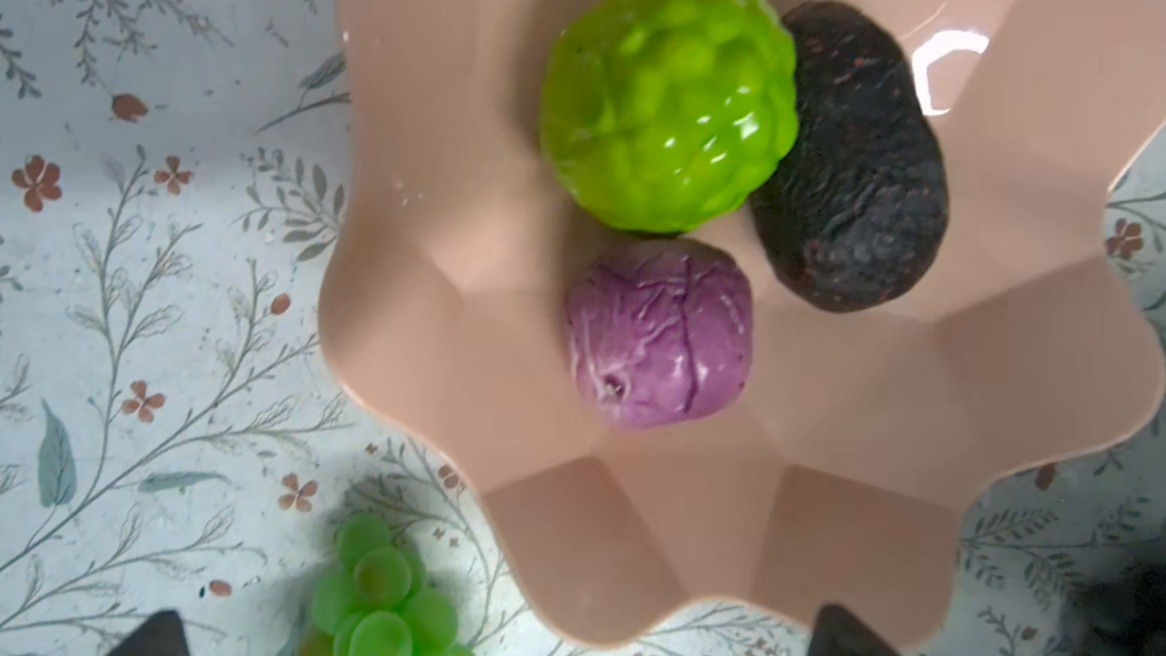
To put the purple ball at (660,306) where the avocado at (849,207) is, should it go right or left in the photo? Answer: right
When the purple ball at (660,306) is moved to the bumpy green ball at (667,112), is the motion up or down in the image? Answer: up
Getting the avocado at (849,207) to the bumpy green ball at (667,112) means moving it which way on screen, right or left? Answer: left
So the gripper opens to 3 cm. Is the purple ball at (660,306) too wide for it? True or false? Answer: true
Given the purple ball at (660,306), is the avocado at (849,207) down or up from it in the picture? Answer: up
